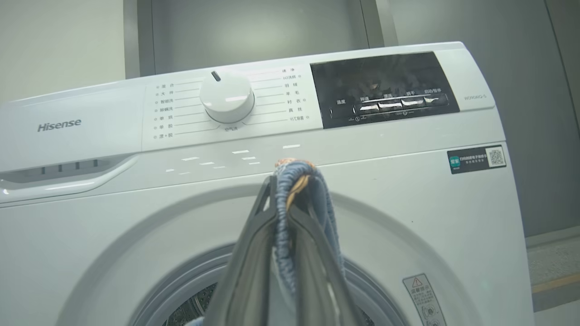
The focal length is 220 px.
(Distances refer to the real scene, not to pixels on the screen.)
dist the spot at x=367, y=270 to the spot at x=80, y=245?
About 0.282 metres, straight-line.
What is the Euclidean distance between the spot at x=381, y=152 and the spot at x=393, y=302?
roughly 0.151 metres
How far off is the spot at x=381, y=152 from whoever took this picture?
Maybe 0.217 metres.
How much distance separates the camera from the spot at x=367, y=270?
Around 0.221 metres.
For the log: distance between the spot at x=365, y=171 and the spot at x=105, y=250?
Roughly 0.264 metres.
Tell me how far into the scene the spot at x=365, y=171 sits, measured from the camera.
0.215 metres, roughly.
